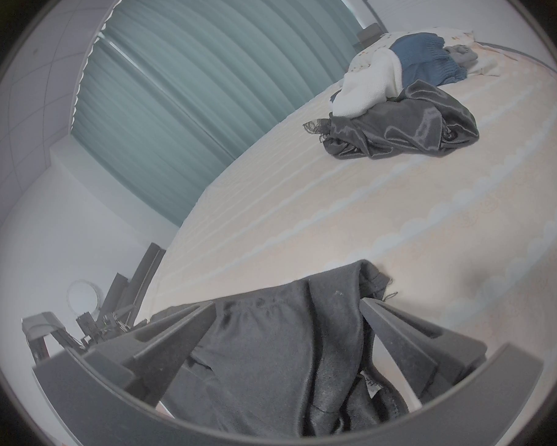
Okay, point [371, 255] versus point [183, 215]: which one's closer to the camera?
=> Point [371, 255], I think.
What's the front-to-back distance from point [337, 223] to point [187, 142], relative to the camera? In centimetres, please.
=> 130 centimetres more distance.
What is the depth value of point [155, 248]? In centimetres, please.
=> Roughly 196 centimetres from the viewpoint.
